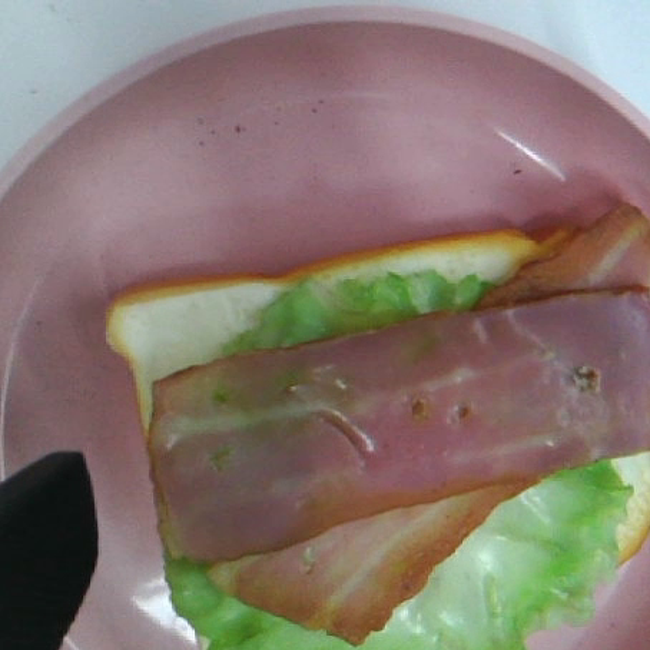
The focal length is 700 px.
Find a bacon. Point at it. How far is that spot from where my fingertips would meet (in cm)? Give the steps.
Where the fingertips would meet: at (374, 497), depth ≈ 12.1 cm
Bacon: at (278, 447), depth ≈ 15.5 cm
Forward = object depth - fingertip depth = 15.5 - 12.1 = 3.4 cm
Right of the fingertips ≈ -2.1 cm
Down from the fingertips ≈ -0.2 cm
Distance = √(forward² + right² + down²) = √(3.4² + (-2.1)² + (-0.2)²) = 4.0 cm
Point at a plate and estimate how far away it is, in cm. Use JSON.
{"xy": [281, 142], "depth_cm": 17.3}
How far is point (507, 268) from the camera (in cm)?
17.1
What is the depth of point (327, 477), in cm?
15.8
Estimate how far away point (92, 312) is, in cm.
16.9
